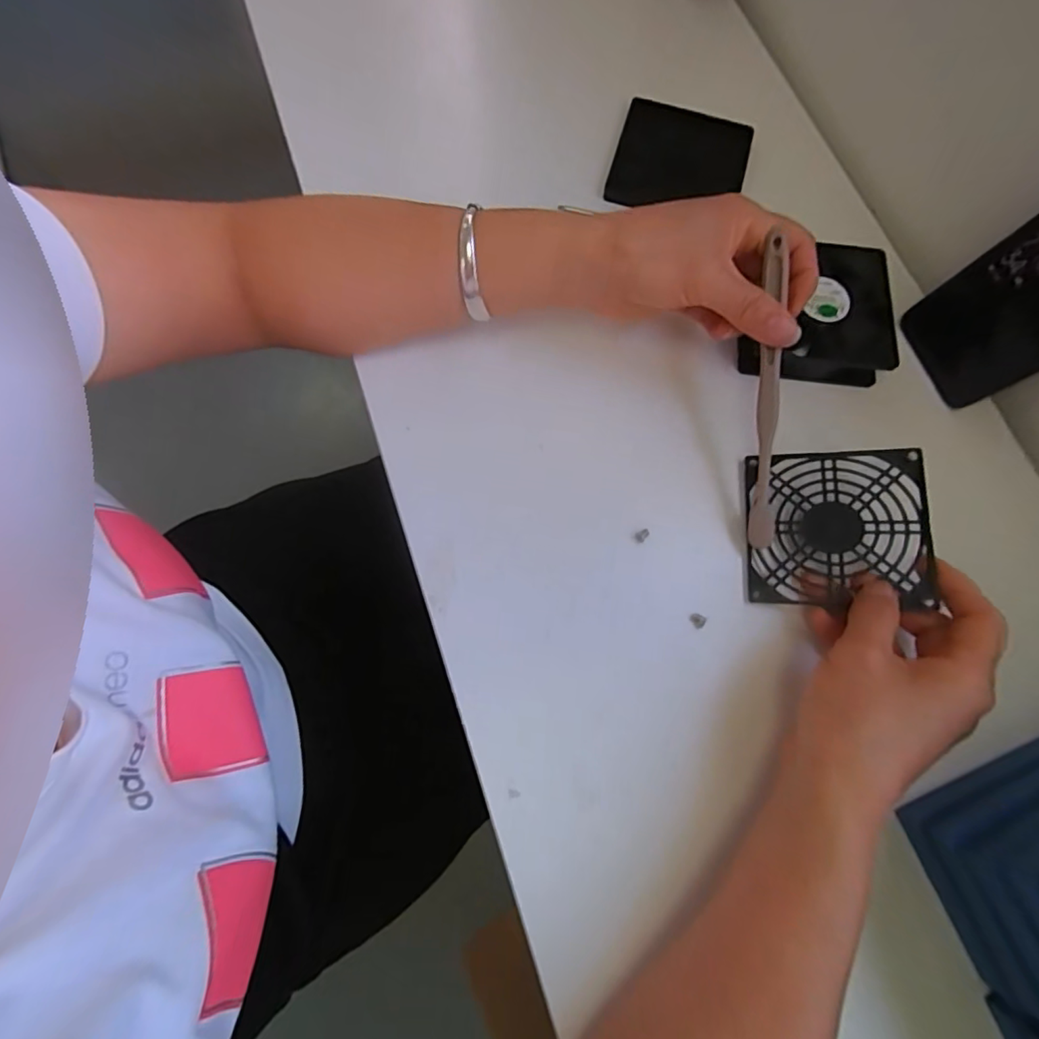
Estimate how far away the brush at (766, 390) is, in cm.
29.7
